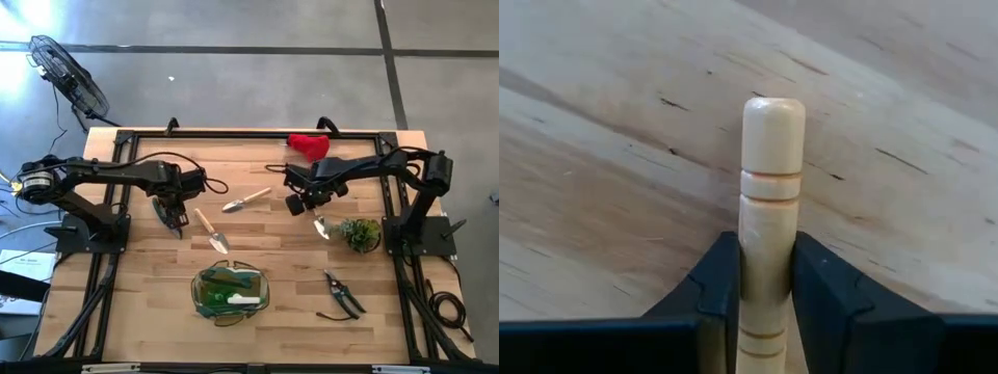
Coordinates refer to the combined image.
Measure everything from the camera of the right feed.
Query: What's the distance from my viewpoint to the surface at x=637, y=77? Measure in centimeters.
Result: Around 8.2 centimeters.
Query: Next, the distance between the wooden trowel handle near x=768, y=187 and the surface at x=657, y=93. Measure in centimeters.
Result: Around 3.7 centimeters.
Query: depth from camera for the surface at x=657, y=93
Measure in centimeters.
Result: Around 8.4 centimeters.
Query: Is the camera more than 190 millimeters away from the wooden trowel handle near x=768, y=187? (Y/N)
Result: N.
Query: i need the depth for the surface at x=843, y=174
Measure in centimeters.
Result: Around 9.7 centimeters.
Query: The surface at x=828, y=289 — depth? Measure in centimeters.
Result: Around 6.8 centimeters.
